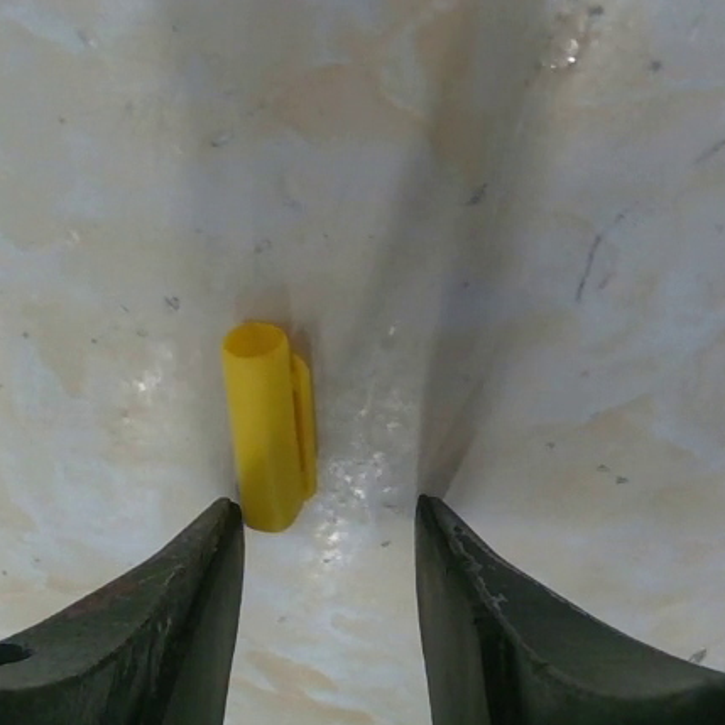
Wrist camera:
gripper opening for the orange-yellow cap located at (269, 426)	1.6 cm
